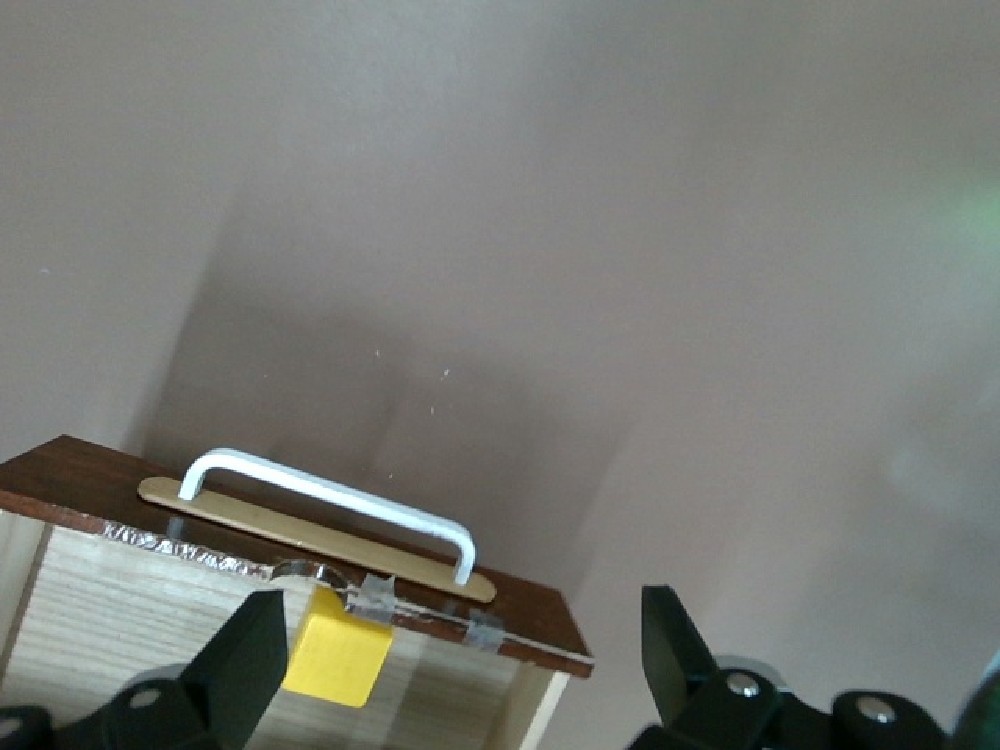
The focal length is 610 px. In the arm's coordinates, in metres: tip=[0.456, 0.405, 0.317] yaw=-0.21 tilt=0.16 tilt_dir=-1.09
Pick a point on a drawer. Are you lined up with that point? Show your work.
Drawer: at (139, 596)
Where the gripper would land: (443, 358)
Error right in the picture ≈ -0.187 m
Error up in the picture ≈ -0.111 m
Picture right, in the arm's axes = (cos(yaw), sin(yaw)) = (cos(-0.21), sin(-0.21)) = (0.978, -0.208)
Picture up, in the arm's axes = (-sin(yaw), cos(yaw)) = (0.208, 0.978)
Move = error right · picture right + error up · picture up = -0.187 · (0.978, -0.208) + (-0.111) · (0.208, 0.978) = (-0.206, -0.070) m
Goal = tip + move = (0.456, 0.405) + (-0.206, -0.070) = (0.250, 0.335) m
Length of the move = √((-0.206)² + (-0.070)²) = 0.218 m
Lined up (within 0.02 m)? 0.218 ≥ 0.02, so no
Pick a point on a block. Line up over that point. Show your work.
Block: at (338, 657)
Where the gripper would land: (443, 358)
Error right in the picture ≈ -0.065 m
Error up in the picture ≈ -0.128 m
Picture right, in the arm's axes = (cos(yaw), sin(yaw)) = (cos(-0.21), sin(-0.21)) = (0.978, -0.208)
Picture up, in the arm's axes = (-sin(yaw), cos(yaw)) = (0.208, 0.978)
Move = error right · picture right + error up · picture up = -0.065 · (0.978, -0.208) + (-0.128) · (0.208, 0.978) = (-0.090, -0.112) m
Goal = tip + move = (0.456, 0.405) + (-0.090, -0.112) = (0.366, 0.293) m
Length of the move = √((-0.090)² + (-0.112)²) = 0.144 m
Already lined up (within 0.02 m)? 0.144 ≥ 0.02, so no
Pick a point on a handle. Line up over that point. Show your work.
Handle: at (335, 492)
Where the gripper would land: (443, 358)
Error right in the picture ≈ -0.064 m
Error up in the picture ≈ -0.042 m
Picture right, in the arm's axes = (cos(yaw), sin(yaw)) = (cos(-0.21), sin(-0.21)) = (0.978, -0.208)
Picture up, in the arm's axes = (-sin(yaw), cos(yaw)) = (0.208, 0.978)
Move = error right · picture right + error up · picture up = -0.064 · (0.978, -0.208) + (-0.042) · (0.208, 0.978) = (-0.071, -0.028) m
Goal = tip + move = (0.456, 0.405) + (-0.071, -0.028) = (0.385, 0.377) m
Length of the move = √((-0.071)² + (-0.028)²) = 0.076 m
Already lined up (within 0.02 m)? 0.076 ≥ 0.02, so no
